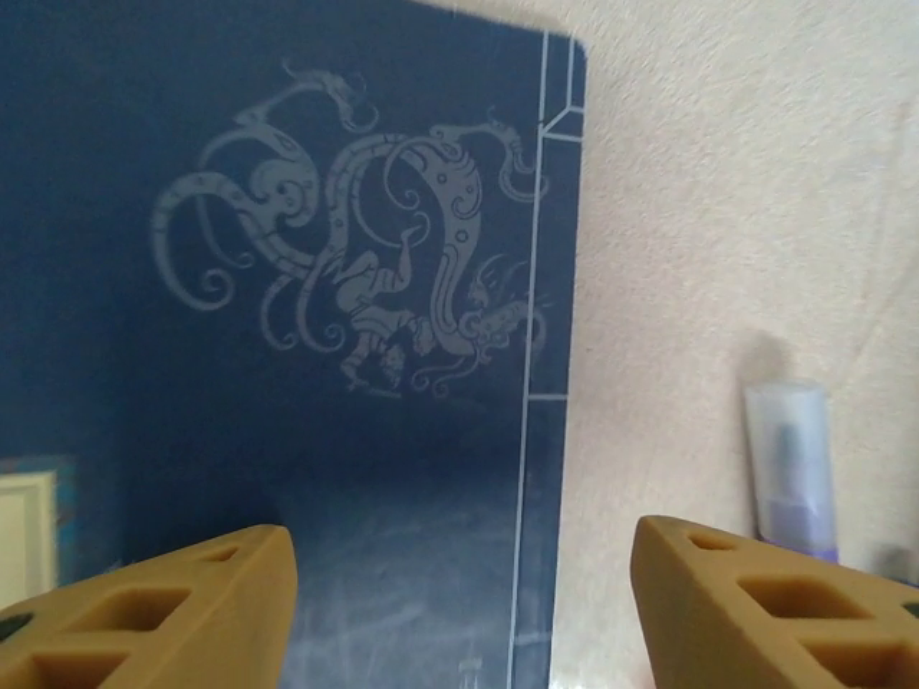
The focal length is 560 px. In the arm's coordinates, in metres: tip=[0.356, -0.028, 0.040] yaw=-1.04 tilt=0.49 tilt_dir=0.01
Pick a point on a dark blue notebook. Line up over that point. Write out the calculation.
Dark blue notebook: pixel (287, 287)
Where the gripper would land: (447, 528)
Gap right in the picture ≈ -0.027 m
Gap up in the picture ≈ 0.043 m
Picture right, in the arm's axes = (cos(yaw), sin(yaw)) = (cos(-1.04), sin(-1.04)) = (0.506, -0.862)
Picture up, in the arm's axes = (-sin(yaw), cos(yaw)) = (0.862, 0.506)
Move = gap right * picture right + gap up * picture up = -0.027 * (0.506, -0.862) + 0.043 * (0.862, 0.506) = (0.023, 0.045) m
Target = tip + move = (0.356, -0.028) + (0.023, 0.045) = (0.379, 0.017) m
Length of the move = sqrt(0.023^2 + 0.045^2) = 0.051 m
Lined up to begin with (within 0.02 m)? 0.051 >= 0.02, so no
